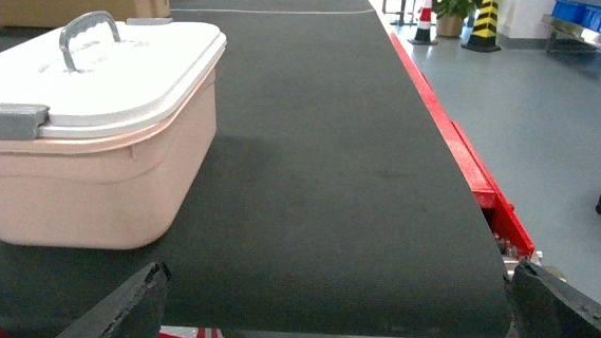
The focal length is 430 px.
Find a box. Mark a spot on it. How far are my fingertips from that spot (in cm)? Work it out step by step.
Where the fingertips would meet: at (335, 275), depth: about 10.1 cm
Box: at (101, 170), depth: about 35.4 cm
Ahead = object depth - fingertip depth = 35.4 - 10.1 = 25.3 cm
Right of the fingertips: about -17.3 cm
Down from the fingertips: about -3.0 cm
Straight-line distance = sqrt(ahead^2 + right^2 + down^2) = sqrt(25.3^2 + (-17.3)^2 + (-3.0)^2) = 30.8 cm
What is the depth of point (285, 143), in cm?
64.8
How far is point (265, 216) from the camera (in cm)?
48.9
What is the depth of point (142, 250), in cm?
44.0
